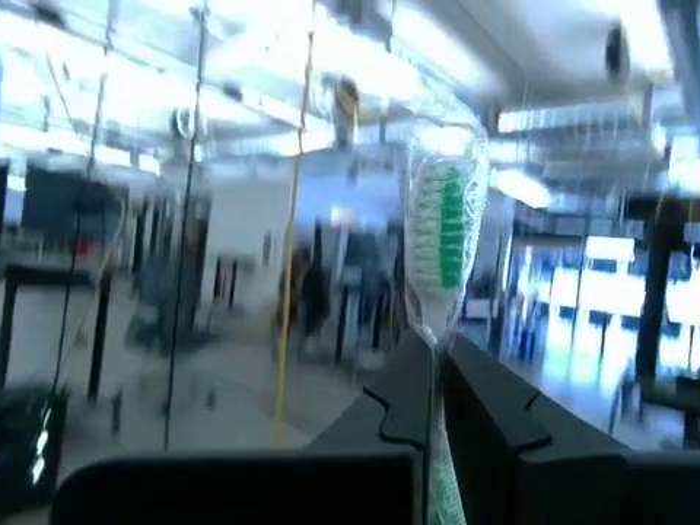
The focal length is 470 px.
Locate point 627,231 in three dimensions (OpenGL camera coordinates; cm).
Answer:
(289.2, 32.8, -467.4)

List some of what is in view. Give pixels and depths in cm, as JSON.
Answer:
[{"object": "green-bristled toothbrush", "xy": [439, 234], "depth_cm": 10.0}]

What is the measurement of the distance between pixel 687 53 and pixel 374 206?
285.7cm

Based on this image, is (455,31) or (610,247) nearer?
(455,31)

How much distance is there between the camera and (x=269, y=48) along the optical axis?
3.960 m

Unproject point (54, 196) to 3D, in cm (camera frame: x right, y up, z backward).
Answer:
(-153.6, 34.6, -258.9)

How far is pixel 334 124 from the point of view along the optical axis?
4540 millimetres

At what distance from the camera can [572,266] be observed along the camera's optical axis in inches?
189.79

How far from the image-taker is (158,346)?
3392 millimetres

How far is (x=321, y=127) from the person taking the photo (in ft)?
14.934

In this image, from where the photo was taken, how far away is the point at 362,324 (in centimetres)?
478.9

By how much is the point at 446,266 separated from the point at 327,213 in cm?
488.7

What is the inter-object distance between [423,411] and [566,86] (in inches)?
182.63

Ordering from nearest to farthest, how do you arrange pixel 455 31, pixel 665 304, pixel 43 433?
pixel 665 304, pixel 43 433, pixel 455 31

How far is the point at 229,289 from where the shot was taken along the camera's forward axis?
4707mm

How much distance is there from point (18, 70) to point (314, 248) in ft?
9.328

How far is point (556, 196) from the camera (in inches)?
193.88
